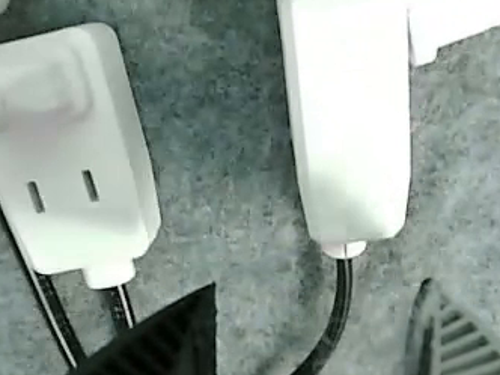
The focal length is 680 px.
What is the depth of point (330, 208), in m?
0.126
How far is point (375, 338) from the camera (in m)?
0.165
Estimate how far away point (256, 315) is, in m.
0.166
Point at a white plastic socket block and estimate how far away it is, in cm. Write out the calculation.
Pixel: (342, 11)
Edge pixels: (291, 116), (408, 103)
Apparent span = √((408 - 291)² + (116 - 103)²) = 118 px
Actual span ≈ 2.0 cm
Distance from the camera = focal length · actual span / apparent span = 680 · 2.0 / 118 = 11.5 cm
